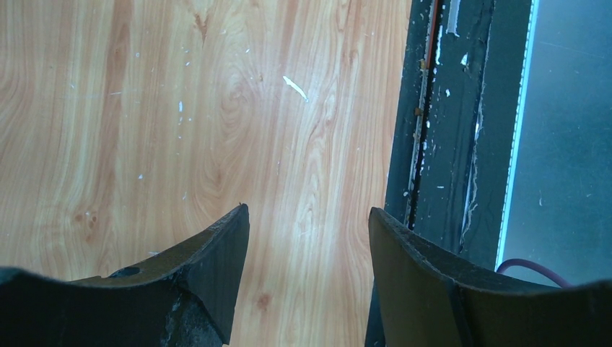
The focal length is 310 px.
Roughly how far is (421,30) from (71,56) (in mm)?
346

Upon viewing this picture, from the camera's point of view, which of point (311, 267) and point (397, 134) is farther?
point (397, 134)

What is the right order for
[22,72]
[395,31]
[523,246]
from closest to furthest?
1. [22,72]
2. [395,31]
3. [523,246]

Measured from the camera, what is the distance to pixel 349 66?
1.030 feet

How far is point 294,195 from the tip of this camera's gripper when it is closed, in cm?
15.8

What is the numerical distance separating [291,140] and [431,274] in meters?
0.24

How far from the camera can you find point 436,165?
347mm

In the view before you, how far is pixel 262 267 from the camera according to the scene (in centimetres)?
30.2

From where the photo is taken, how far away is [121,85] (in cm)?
26.2

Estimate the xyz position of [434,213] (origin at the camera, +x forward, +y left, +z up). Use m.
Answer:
(0.349, -0.138, -0.041)

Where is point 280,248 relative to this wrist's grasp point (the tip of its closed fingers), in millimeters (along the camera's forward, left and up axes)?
(156, 29, -53)

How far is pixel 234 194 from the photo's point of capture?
0.29 meters

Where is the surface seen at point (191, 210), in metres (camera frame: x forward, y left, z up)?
(0.282, 0.109, -0.031)

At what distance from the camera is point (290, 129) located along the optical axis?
0.30 meters

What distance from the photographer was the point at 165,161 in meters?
0.27

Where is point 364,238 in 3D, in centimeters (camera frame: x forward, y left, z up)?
(32.8, -5.5, -6.5)

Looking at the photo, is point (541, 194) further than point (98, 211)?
Yes

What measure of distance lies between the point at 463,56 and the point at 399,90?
0.298ft

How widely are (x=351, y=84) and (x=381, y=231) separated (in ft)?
0.74

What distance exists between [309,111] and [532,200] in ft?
0.98

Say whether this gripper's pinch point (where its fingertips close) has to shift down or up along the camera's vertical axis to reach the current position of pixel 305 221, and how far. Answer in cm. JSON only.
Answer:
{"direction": "down", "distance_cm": 2.7}

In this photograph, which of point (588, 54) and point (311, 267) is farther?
point (588, 54)

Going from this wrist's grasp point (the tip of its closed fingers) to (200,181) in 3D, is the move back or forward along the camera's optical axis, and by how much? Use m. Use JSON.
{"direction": "forward", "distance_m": 0.133}

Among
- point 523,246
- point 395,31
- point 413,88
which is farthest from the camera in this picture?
point 523,246

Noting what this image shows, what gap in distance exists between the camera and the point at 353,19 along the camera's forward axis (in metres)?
0.31

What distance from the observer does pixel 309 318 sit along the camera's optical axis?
12.49 inches

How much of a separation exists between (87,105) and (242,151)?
0.429ft
